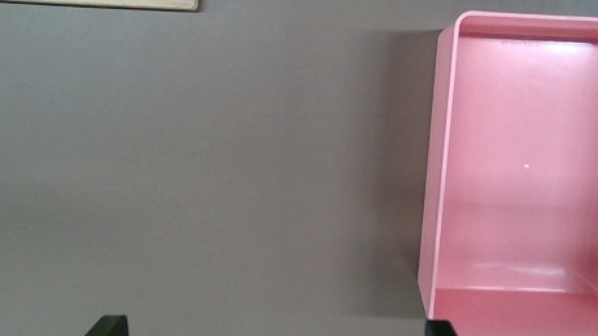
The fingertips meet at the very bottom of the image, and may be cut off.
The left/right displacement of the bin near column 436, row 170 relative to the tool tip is 13.8 cm right.
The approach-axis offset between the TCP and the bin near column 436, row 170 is 34.6 cm.
